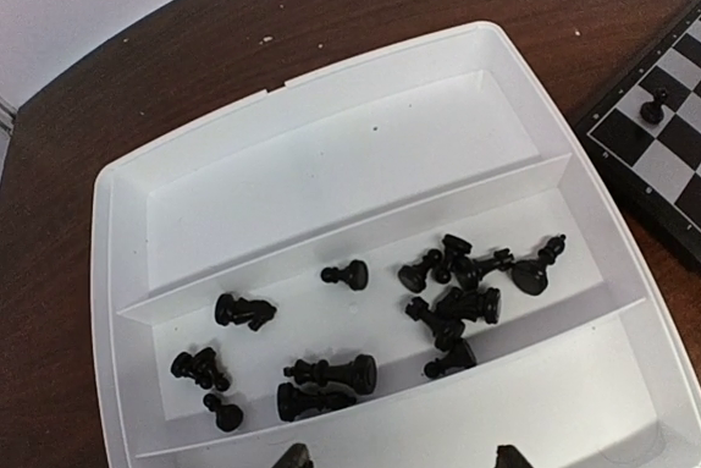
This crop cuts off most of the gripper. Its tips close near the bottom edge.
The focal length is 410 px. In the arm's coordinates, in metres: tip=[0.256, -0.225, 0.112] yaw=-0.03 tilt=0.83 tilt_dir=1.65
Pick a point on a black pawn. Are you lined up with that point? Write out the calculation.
Black pawn: pixel (354, 274)
Going straight down, the gripper lands at: (425, 442)
Error right in the image: about -0.033 m
Error up in the image: about 0.082 m
Image right, in the arm's axes = (cos(yaw), sin(yaw)) = (cos(-0.03), sin(-0.03)) = (1.000, -0.030)
Image up, in the arm's axes = (-sin(yaw), cos(yaw)) = (0.030, 1.000)
Move = error right * image right + error up * image up = -0.033 * (1.000, -0.030) + 0.082 * (0.030, 1.000) = (-0.031, 0.083) m
Target = tip + move = (0.256, -0.225) + (-0.031, 0.083) = (0.225, -0.142) m
Length of the move = sqrt((-0.031)^2 + 0.083^2) = 0.089 m
Lined up (within 0.02 m)? 0.089 >= 0.02, so no
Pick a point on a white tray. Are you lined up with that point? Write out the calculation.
White tray: pixel (419, 139)
Going straight down, the gripper lands at: (425, 442)
Error right in the image: about -0.001 m
Error up in the image: about 0.169 m
Image right, in the arm's axes = (cos(yaw), sin(yaw)) = (cos(-0.03), sin(-0.03)) = (1.000, -0.030)
Image up, in the arm's axes = (-sin(yaw), cos(yaw)) = (0.030, 1.000)
Move = error right * image right + error up * image up = -0.001 * (1.000, -0.030) + 0.169 * (0.030, 1.000) = (0.004, 0.169) m
Target = tip + move = (0.256, -0.225) + (0.004, 0.169) = (0.260, -0.056) m
Length of the move = sqrt(0.004^2 + 0.169^2) = 0.169 m
Lined up (within 0.02 m)? 0.169 >= 0.02, so no
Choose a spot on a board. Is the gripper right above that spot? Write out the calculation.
Board: pixel (699, 172)
Going straight down, the gripper lands at: (425, 442)
Error right in the image: about 0.168 m
Error up in the image: about 0.134 m
Image right, in the arm's axes = (cos(yaw), sin(yaw)) = (cos(-0.03), sin(-0.03)) = (1.000, -0.030)
Image up, in the arm's axes = (-sin(yaw), cos(yaw)) = (0.030, 1.000)
Move = error right * image right + error up * image up = 0.168 * (1.000, -0.030) + 0.134 * (0.030, 1.000) = (0.172, 0.129) m
Target = tip + move = (0.256, -0.225) + (0.172, 0.129) = (0.428, -0.096) m
Length of the move = sqrt(0.172^2 + 0.129^2) = 0.215 m
Lined up (within 0.02 m)? 0.215 >= 0.02, so no
